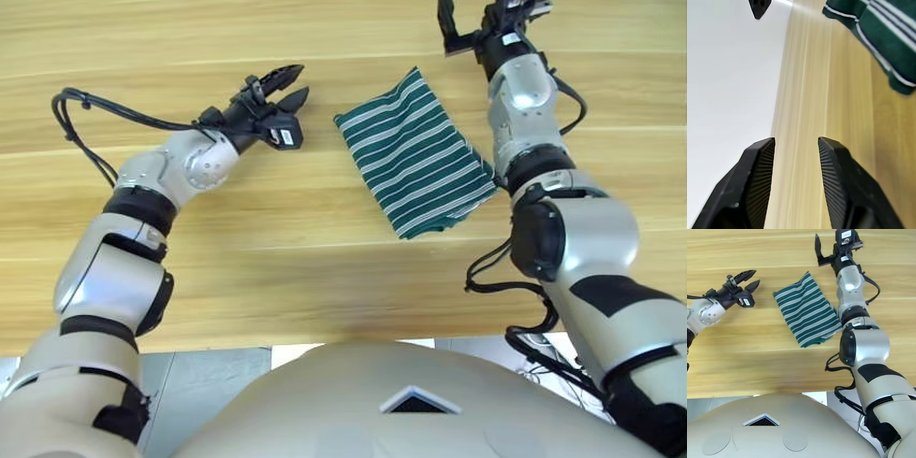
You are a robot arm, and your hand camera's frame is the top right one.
[request] camera to the surface at column 727, row 174 distance pls
[reply] The camera is 5.8 cm from the surface at column 727, row 174.
[request] How far off is the surface at column 751, row 196 from the surface at column 835, row 159?
[reply] approx 4.0 cm
[request] Please estimate how far the surface at column 766, row 186 lies from the surface at column 743, row 183.
[reply] My estimate is 2.0 cm.
[request] From where this photo was taken, how far away is the surface at column 766, row 186?
[reply] About 7.0 cm from the camera.
[request] How far back from the lens is the surface at column 743, row 183?
[reply] About 5.4 cm from the camera.
[request] How far from the camera would you say the surface at column 755, row 172 is?
[reply] About 6.0 cm.
